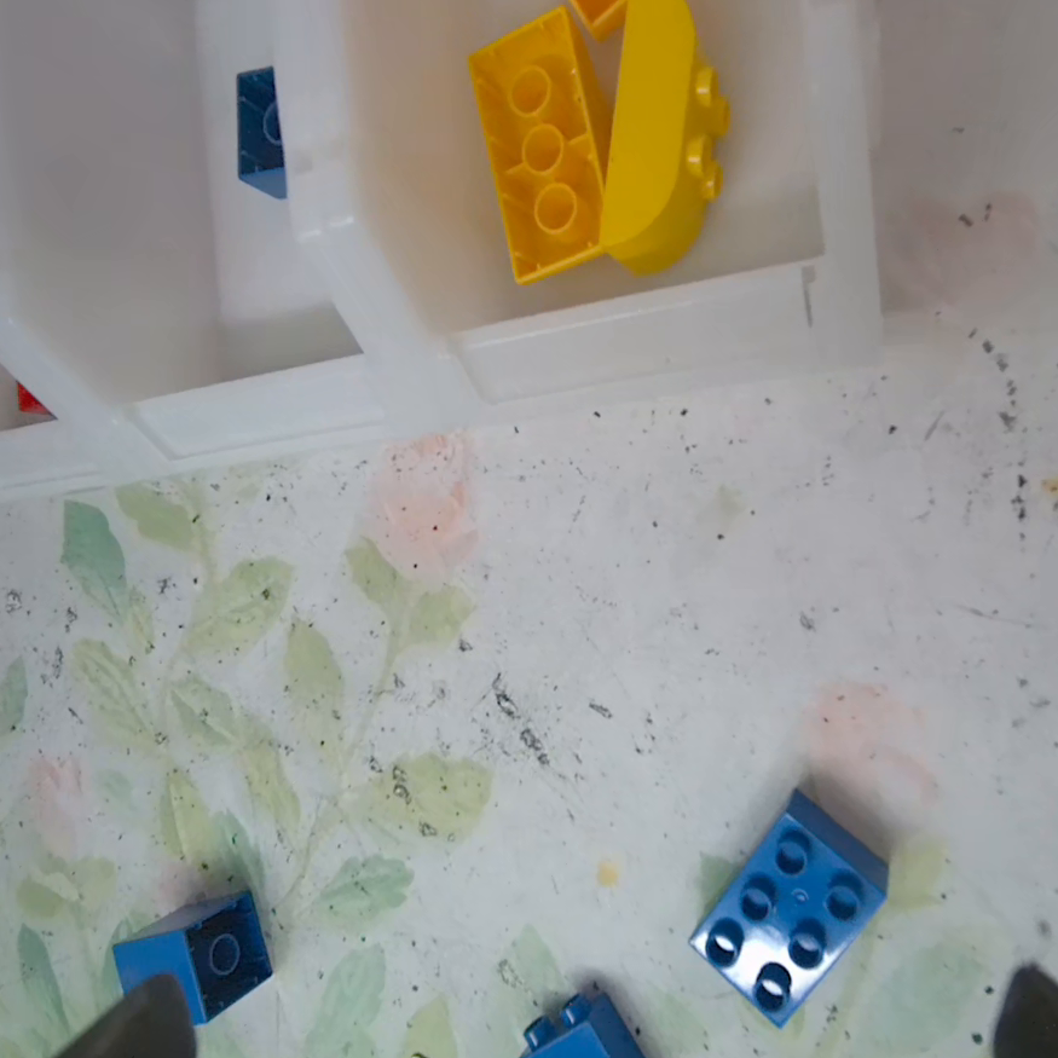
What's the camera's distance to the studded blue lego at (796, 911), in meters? 0.217 m or so.
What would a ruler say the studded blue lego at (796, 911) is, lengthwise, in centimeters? Estimated 5.1 cm.
